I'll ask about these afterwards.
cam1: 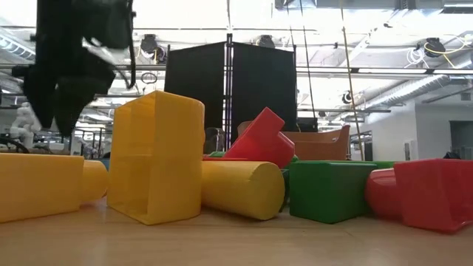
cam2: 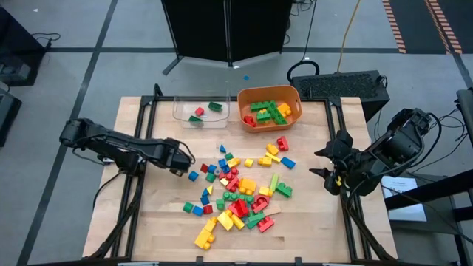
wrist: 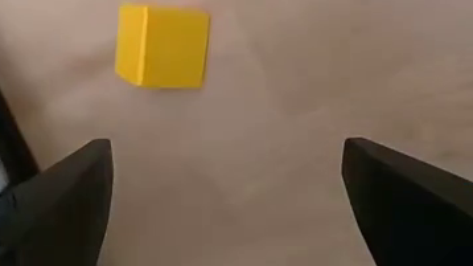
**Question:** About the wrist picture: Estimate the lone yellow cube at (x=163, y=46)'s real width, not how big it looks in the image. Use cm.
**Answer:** 3.9 centimeters

